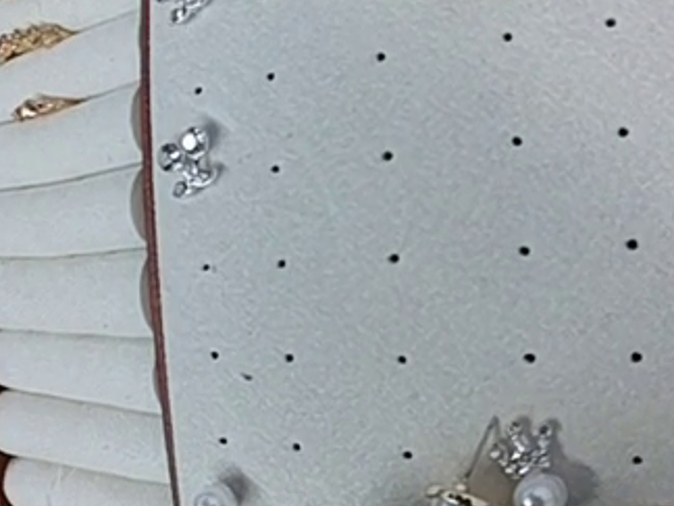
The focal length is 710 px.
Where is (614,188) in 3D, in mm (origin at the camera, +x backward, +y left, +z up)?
(-85, -35, 8)

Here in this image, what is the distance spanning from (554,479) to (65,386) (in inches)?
3.84

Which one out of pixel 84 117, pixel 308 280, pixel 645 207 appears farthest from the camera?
pixel 84 117

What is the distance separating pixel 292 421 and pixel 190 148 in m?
0.047

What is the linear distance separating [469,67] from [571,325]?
37 millimetres

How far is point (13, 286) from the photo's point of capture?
0.462 feet

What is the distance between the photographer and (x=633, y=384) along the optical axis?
0.280ft

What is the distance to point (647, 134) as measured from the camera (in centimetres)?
8.3

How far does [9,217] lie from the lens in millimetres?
140

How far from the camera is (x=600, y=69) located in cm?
8.5

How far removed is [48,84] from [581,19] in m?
0.103

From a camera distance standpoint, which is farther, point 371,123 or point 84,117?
point 84,117

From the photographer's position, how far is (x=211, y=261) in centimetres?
11.4

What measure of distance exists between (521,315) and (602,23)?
1.57 inches

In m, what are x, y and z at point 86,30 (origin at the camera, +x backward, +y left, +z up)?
(-0.132, 0.051, 0.044)

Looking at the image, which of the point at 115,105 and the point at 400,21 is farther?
the point at 115,105

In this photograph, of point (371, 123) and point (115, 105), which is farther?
point (115, 105)

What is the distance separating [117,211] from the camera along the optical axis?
12.3 centimetres

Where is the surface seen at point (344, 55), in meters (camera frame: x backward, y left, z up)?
(-0.102, -0.001, 0.029)

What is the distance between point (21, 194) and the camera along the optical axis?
0.457ft

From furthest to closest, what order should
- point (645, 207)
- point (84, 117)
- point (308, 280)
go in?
point (84, 117)
point (308, 280)
point (645, 207)

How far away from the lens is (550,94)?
8.8cm
